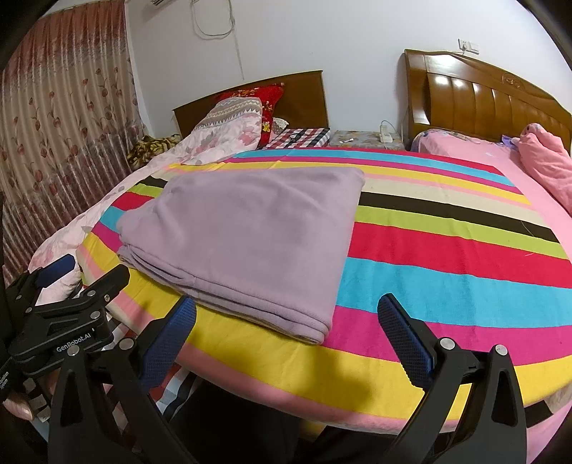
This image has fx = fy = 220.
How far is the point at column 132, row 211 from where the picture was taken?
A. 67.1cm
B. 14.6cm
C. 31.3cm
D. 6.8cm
C. 31.3cm
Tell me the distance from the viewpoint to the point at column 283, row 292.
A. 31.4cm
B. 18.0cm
B. 18.0cm
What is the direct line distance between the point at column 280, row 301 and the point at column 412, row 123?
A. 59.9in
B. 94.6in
A. 59.9in
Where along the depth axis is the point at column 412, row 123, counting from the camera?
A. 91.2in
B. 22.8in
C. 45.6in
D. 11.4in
C. 45.6in
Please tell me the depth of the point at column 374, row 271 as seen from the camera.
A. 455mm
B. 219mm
B. 219mm
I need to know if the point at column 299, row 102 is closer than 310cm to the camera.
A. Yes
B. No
A. Yes
